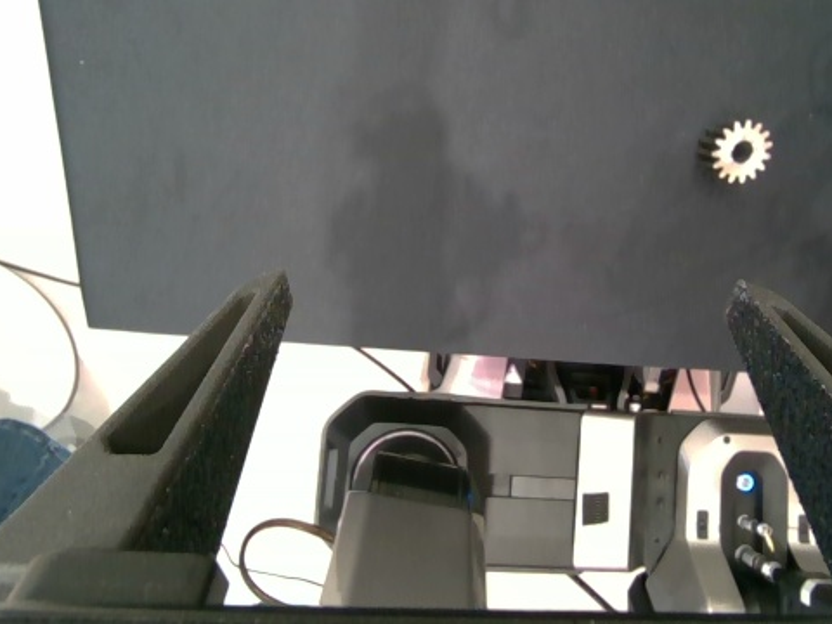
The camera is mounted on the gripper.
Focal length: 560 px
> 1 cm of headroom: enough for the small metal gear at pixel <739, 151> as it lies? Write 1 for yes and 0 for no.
0
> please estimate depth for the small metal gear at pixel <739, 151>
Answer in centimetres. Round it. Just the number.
39
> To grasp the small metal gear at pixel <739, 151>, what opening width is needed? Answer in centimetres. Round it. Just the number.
4
